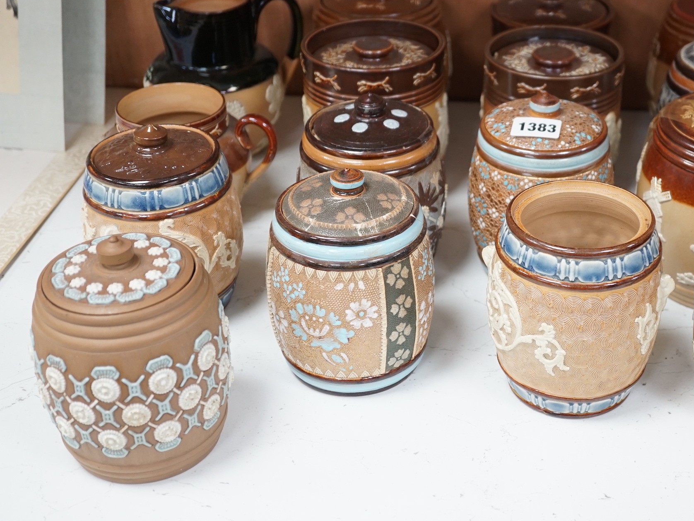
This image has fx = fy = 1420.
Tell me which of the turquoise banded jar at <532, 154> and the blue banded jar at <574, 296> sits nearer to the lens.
The blue banded jar
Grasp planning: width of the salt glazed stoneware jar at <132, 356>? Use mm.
Approx. 117 mm
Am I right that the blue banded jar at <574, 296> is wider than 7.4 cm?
Yes
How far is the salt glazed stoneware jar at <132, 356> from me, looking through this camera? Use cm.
Approx. 83.7 cm
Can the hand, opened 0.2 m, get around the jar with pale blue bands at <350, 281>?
Yes
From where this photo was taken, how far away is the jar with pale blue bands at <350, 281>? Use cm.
Approx. 91.5 cm
